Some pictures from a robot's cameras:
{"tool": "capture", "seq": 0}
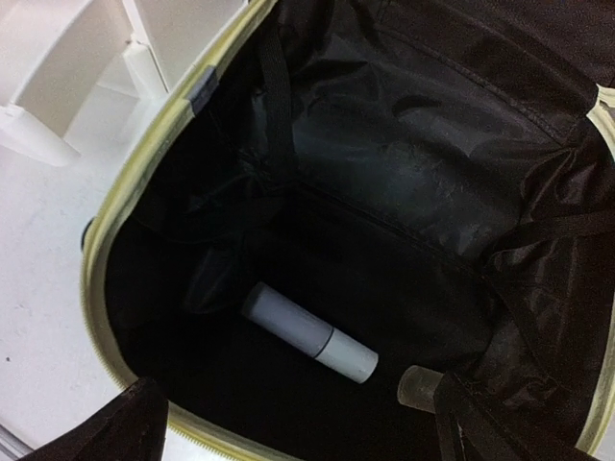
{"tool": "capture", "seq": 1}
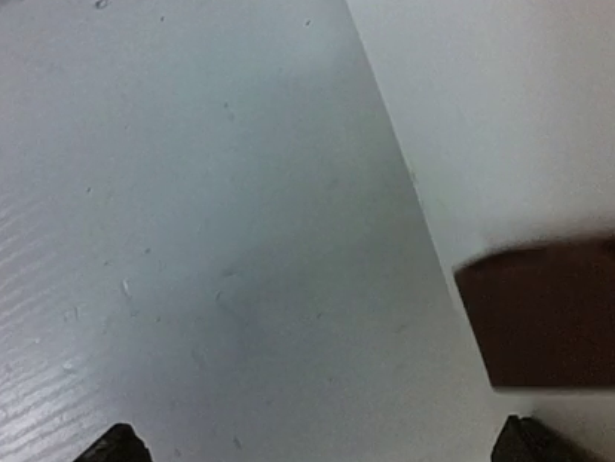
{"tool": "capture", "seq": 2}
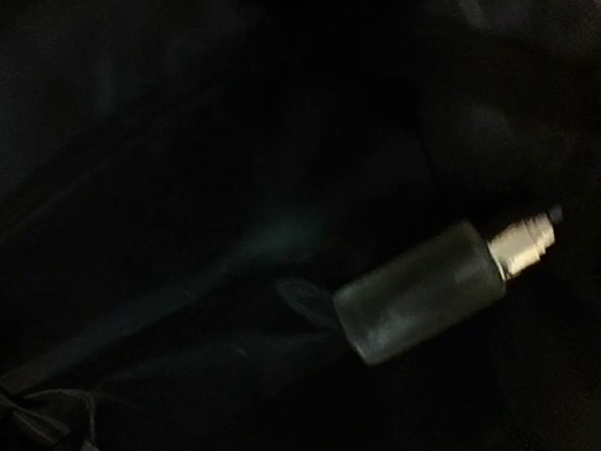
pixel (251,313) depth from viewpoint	19.9 cm.
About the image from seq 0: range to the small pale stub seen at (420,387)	25.1 cm.
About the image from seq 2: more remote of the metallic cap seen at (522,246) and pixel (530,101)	The metallic cap seen at (522,246).
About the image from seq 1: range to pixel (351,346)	17.2 cm.
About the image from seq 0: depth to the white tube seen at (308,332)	24.7 cm.
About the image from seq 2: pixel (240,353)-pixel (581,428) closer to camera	Pixel (581,428).
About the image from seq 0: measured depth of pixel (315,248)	27.8 cm.
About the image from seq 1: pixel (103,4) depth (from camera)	16.6 cm.
